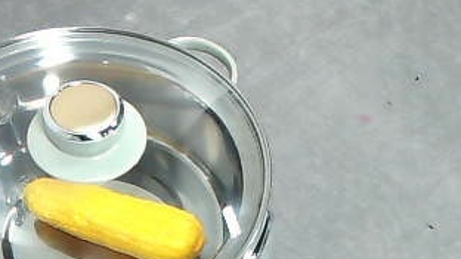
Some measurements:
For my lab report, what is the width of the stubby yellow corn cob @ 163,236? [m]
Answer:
0.039 meters
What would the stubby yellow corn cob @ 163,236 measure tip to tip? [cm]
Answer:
13.6 centimeters
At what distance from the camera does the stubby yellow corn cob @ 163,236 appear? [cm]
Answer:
47.4 centimeters
